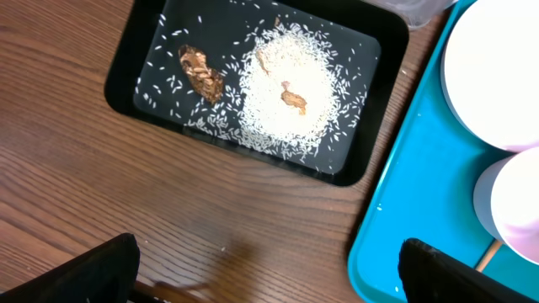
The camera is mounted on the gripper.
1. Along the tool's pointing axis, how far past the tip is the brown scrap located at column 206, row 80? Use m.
0.208
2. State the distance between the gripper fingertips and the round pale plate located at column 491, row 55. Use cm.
37.0
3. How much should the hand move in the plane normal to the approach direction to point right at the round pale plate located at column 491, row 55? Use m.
0.258 to the right, then 0.034 up
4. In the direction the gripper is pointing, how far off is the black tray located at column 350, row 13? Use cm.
25.1
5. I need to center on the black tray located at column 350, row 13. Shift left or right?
right
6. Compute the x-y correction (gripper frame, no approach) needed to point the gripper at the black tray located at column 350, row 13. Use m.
0.085 to the right, then 0.077 up
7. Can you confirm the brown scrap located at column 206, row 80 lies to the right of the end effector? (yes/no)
no
